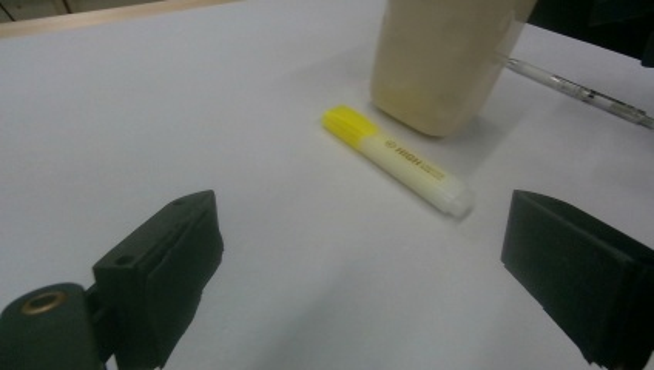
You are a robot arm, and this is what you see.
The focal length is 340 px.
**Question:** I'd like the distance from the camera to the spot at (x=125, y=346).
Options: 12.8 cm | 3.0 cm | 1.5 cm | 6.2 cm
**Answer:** 6.2 cm

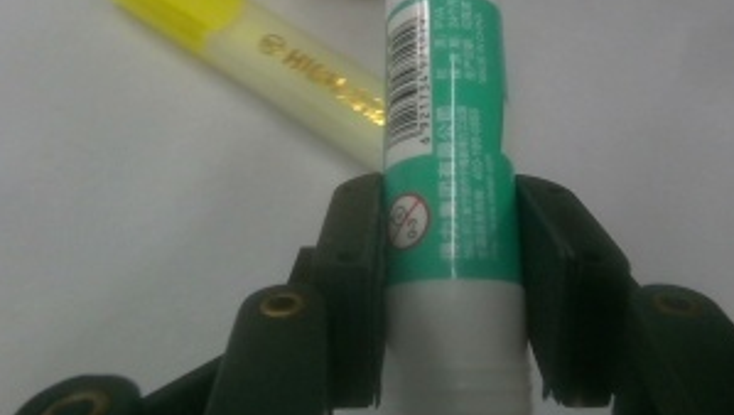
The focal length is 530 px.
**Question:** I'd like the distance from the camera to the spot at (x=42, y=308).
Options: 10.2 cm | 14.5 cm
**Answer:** 14.5 cm

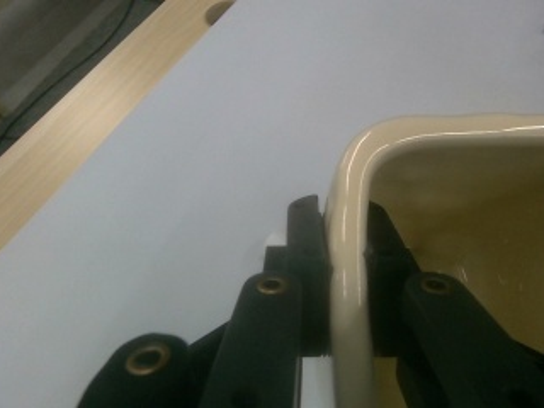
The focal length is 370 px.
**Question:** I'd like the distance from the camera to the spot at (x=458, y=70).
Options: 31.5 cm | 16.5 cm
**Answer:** 31.5 cm

